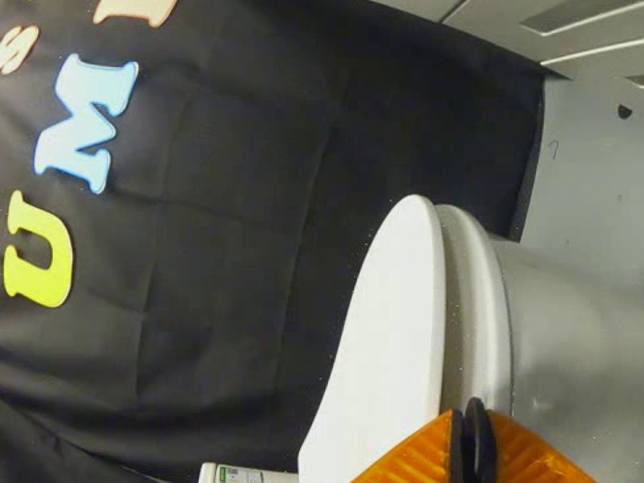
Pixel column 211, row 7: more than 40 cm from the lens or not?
yes
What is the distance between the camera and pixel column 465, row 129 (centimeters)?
around 104.7 cm
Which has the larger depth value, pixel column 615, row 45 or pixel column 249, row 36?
pixel column 249, row 36
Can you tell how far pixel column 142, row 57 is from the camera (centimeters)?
around 100.1 cm
